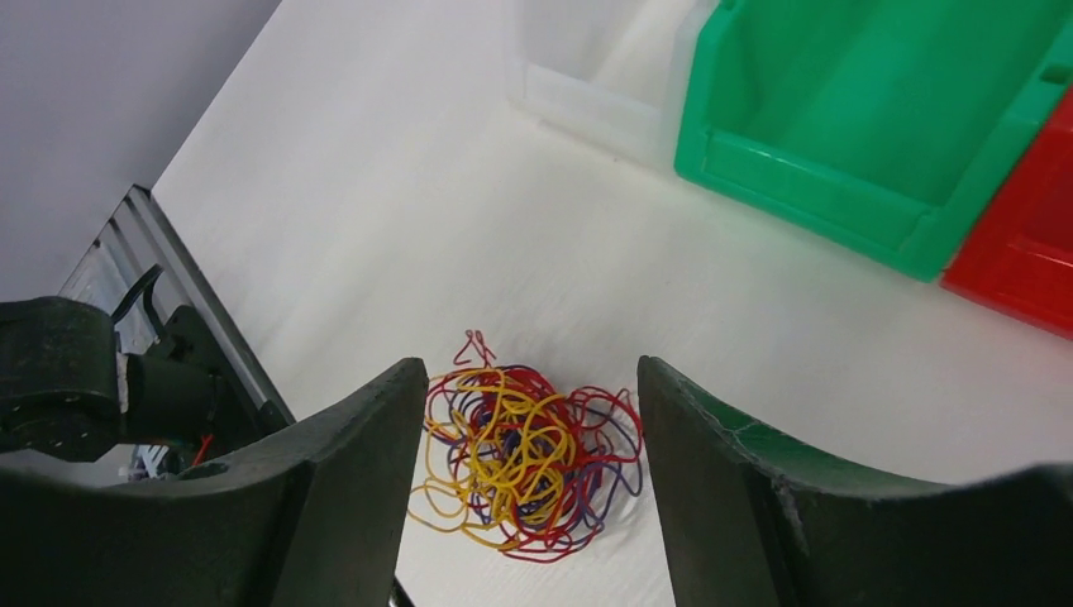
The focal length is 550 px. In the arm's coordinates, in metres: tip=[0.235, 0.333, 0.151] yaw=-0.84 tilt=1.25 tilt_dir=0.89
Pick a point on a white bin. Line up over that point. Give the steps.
White bin: pixel (597, 51)
Where the gripper would land: (658, 422)
Error right in the image ~ -0.019 m
Error up in the image ~ 0.232 m
Image right, in the arm's axes = (cos(yaw), sin(yaw)) = (cos(-0.84), sin(-0.84)) = (0.667, -0.745)
Image up, in the arm's axes = (-sin(yaw), cos(yaw)) = (0.745, 0.667)
Move = error right * image right + error up * image up = -0.019 * (0.667, -0.745) + 0.232 * (0.745, 0.667) = (0.160, 0.169) m
Target = tip + move = (0.235, 0.333) + (0.160, 0.169) = (0.395, 0.502) m
Length of the move = sqrt(0.160**2 + 0.169**2) = 0.233 m
Already lined up (within 0.02 m)? 0.233 >= 0.02, so no
